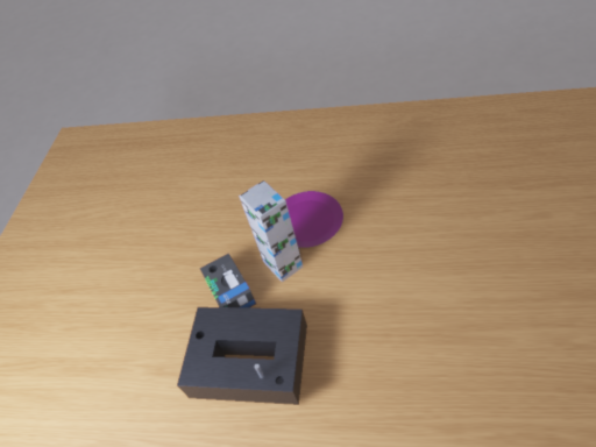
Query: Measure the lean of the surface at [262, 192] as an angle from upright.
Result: ~90 deg
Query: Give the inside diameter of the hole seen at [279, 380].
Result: ~1.2 centimetres
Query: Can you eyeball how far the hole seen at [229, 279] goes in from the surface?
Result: ~0.6 centimetres
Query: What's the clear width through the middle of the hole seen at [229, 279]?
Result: ~2.8 centimetres
